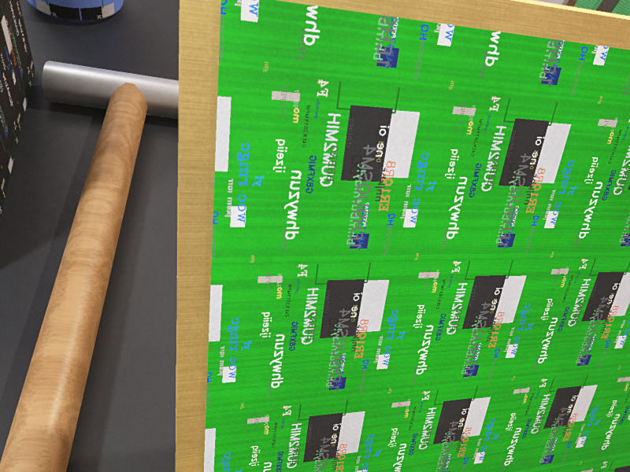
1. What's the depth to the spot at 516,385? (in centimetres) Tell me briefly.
19.2 cm or so.
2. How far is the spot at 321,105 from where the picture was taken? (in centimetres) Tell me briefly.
Around 12.9 cm.
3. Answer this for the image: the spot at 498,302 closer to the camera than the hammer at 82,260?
yes
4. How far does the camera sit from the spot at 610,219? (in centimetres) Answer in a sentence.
The depth is 17.3 cm.
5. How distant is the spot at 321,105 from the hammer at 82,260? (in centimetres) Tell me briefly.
About 17.6 cm.
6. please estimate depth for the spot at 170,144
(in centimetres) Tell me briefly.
About 35.1 cm from the camera.
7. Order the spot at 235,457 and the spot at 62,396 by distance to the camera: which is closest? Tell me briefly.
The spot at 235,457, by the look of it.
